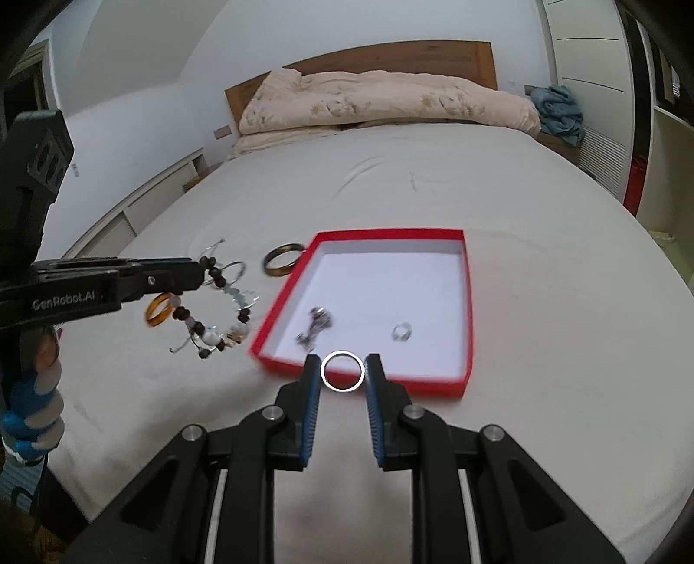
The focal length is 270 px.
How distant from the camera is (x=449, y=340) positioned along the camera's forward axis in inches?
9.53

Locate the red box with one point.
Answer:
(466, 304)

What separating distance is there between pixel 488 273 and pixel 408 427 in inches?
11.20

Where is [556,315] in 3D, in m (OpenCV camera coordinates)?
(0.239, 0.027, 0.227)

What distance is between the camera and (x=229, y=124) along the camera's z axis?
166.2 cm

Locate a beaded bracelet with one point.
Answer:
(213, 304)

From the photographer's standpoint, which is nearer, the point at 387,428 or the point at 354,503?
the point at 387,428

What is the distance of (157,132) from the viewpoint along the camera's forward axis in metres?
1.32

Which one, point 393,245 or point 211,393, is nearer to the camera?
point 211,393

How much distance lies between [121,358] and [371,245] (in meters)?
0.46

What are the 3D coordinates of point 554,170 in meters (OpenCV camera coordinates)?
(0.583, -0.335, 0.504)

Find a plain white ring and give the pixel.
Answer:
[343, 372]

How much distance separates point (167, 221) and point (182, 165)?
4.101 ft

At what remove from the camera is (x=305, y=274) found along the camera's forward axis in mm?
344

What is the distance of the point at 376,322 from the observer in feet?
0.92

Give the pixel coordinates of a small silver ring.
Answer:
(402, 332)

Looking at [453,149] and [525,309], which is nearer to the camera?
[525,309]

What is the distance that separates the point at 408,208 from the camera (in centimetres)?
45.6

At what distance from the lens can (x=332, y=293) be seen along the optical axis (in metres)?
0.33

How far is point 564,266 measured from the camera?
271 mm

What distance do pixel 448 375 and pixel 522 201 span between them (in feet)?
1.30
